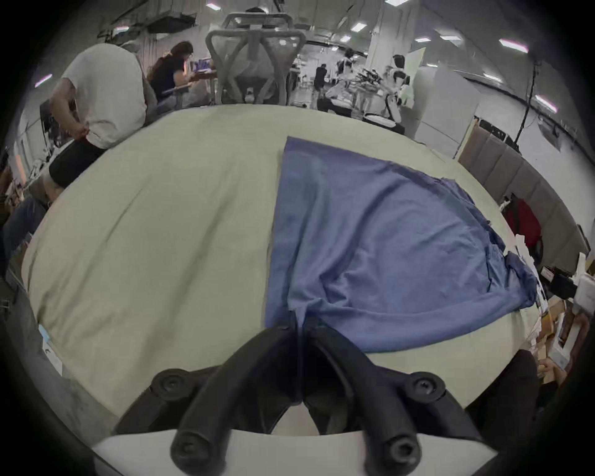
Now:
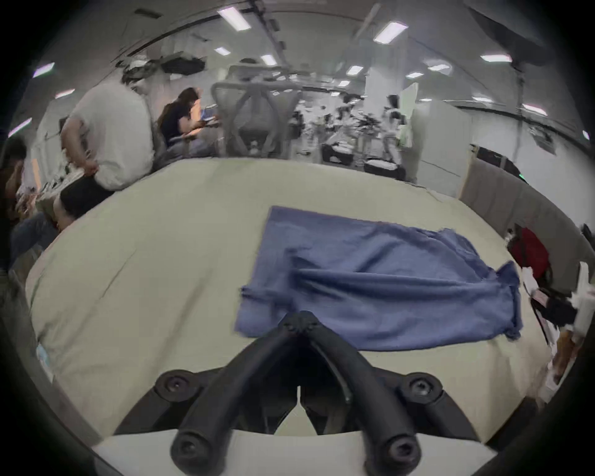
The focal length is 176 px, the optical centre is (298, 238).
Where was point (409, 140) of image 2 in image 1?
[410, 101]
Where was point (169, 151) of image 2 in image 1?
[161, 105]
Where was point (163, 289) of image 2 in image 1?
[177, 214]
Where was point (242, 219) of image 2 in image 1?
[254, 150]
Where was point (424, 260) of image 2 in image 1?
[430, 199]
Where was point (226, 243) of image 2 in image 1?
[242, 169]
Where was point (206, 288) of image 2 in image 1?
[227, 207]
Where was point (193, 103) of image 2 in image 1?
[186, 56]
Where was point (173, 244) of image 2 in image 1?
[183, 175]
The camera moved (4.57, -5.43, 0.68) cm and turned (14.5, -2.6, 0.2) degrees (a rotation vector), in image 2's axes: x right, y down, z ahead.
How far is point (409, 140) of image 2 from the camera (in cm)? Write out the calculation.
In image 1: (410, 101)
Lens distortion: too large to triangulate
Depth ≈ 256.3 cm
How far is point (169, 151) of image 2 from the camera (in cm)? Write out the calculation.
In image 1: (161, 105)
Lens distortion: too large to triangulate
Depth ≈ 110.3 cm
